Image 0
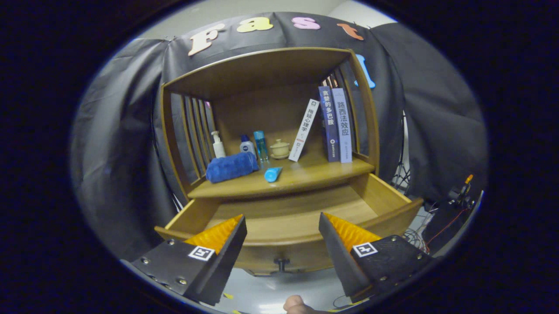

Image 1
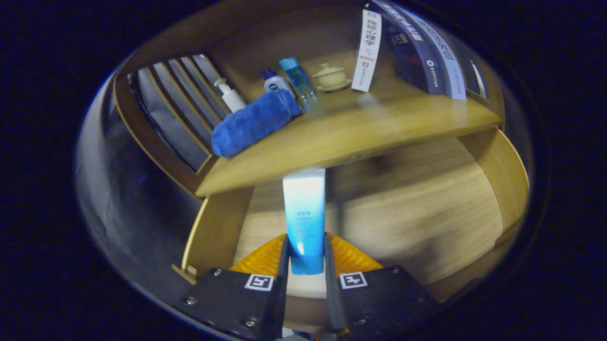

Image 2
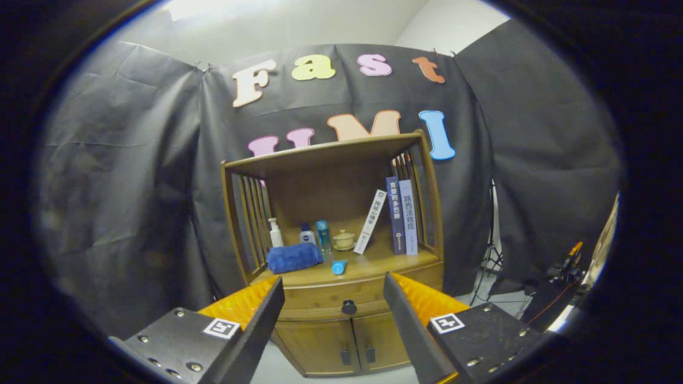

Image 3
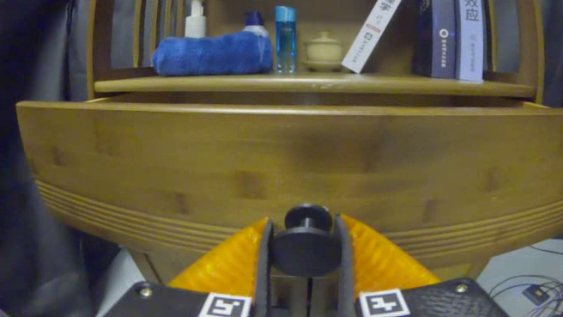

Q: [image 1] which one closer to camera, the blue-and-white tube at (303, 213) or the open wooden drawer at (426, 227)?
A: The blue-and-white tube.
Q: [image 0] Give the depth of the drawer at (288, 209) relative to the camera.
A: 40.4 cm.
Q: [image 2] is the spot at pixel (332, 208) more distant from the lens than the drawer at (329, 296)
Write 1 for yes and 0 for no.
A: 1
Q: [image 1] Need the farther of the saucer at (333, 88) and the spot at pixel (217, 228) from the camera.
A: The saucer at (333, 88).
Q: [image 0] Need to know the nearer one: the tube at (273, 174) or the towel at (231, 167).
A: The tube.
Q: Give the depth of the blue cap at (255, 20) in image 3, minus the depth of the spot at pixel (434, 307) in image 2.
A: 41.1 cm.
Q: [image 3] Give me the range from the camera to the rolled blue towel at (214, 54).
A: 34.3 cm.
